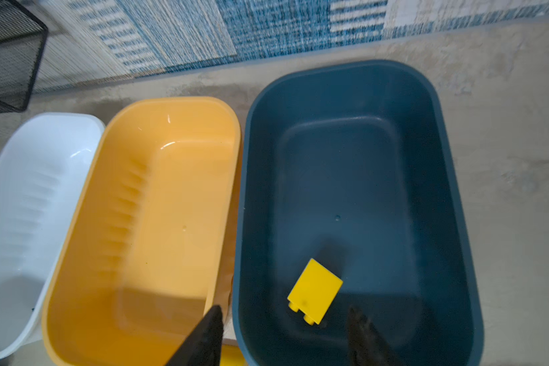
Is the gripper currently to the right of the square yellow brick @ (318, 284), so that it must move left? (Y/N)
N
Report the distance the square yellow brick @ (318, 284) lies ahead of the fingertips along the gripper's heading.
~76 mm
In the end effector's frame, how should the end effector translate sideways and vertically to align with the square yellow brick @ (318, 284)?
right: 30 mm, down: 59 mm
